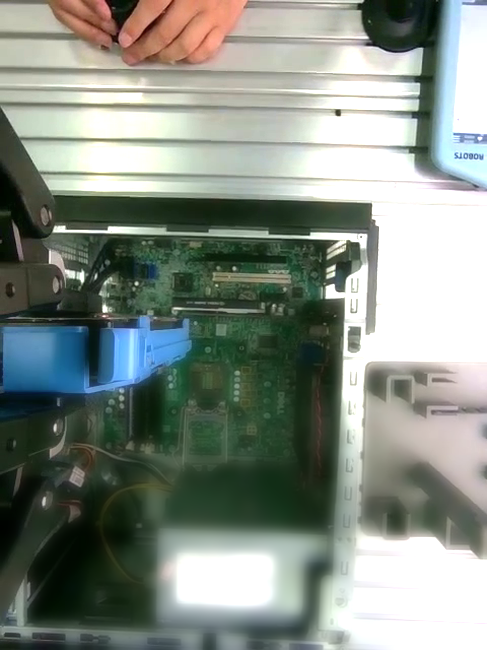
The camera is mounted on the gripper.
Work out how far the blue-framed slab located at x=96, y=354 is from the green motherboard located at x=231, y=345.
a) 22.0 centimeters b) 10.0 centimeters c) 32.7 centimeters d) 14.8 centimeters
c) 32.7 centimeters
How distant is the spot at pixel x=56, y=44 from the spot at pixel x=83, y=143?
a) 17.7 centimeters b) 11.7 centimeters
b) 11.7 centimeters
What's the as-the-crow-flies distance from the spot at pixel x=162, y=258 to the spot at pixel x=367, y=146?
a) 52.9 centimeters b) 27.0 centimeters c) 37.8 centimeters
b) 27.0 centimeters
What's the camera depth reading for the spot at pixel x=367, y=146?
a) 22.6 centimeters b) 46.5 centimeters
b) 46.5 centimeters
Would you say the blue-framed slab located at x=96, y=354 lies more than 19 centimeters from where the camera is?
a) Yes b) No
b) No
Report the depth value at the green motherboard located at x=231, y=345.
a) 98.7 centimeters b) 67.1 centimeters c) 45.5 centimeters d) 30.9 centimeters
c) 45.5 centimeters
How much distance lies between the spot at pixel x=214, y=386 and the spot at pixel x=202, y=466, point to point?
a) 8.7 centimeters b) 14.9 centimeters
a) 8.7 centimeters
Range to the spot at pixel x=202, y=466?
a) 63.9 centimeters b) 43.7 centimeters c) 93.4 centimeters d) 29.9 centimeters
b) 43.7 centimeters
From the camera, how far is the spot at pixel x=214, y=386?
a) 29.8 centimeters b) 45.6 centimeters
b) 45.6 centimeters
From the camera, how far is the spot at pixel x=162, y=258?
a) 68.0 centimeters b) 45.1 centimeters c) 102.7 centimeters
b) 45.1 centimeters
